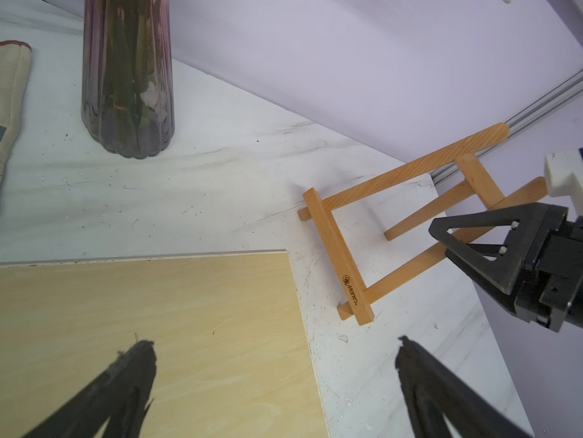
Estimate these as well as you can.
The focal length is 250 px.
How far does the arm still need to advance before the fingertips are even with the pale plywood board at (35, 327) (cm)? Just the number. 8.8
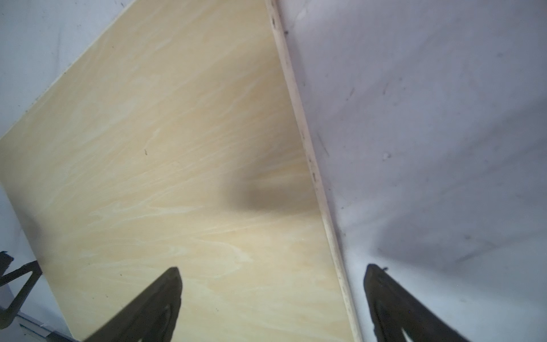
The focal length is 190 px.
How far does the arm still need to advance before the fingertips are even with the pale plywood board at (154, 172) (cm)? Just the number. 6.9
